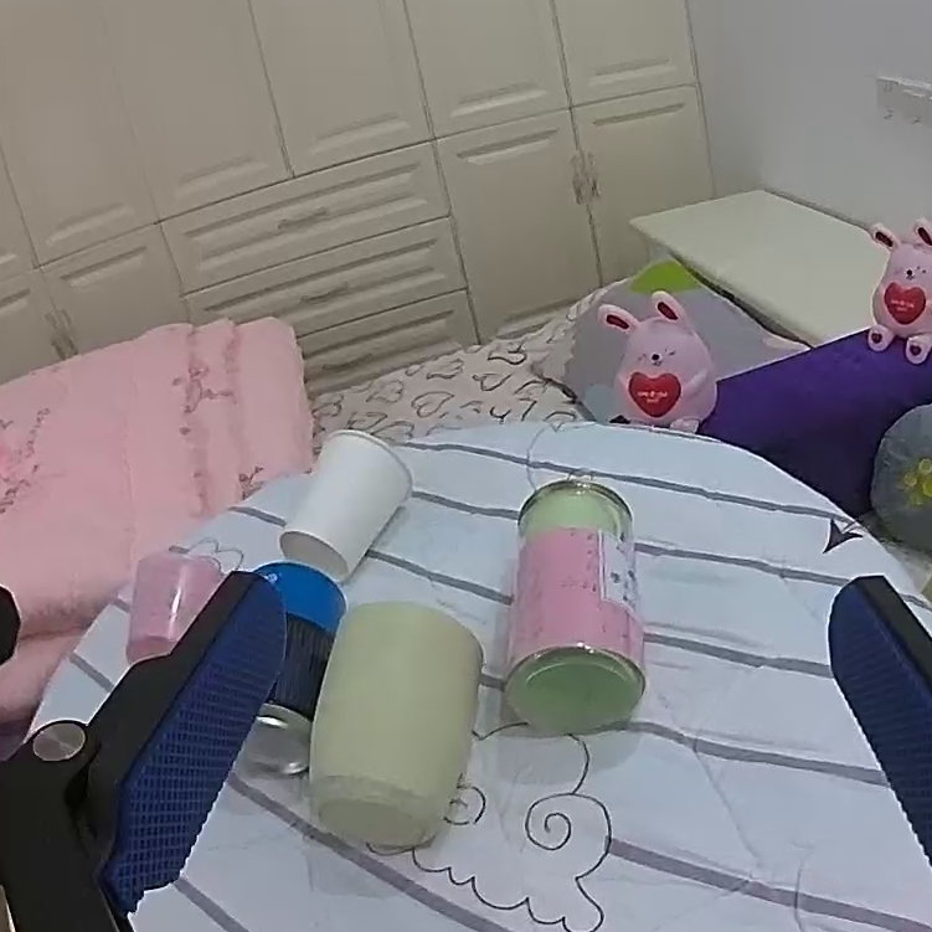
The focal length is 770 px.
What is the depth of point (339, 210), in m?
2.00
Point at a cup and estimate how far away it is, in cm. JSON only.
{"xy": [355, 490], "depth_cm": 49.6}
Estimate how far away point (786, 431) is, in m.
0.84
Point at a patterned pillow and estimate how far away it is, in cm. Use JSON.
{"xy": [582, 355], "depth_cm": 146.5}
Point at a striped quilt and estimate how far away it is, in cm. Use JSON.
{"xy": [693, 927], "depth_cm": 24.9}
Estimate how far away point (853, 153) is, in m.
1.53
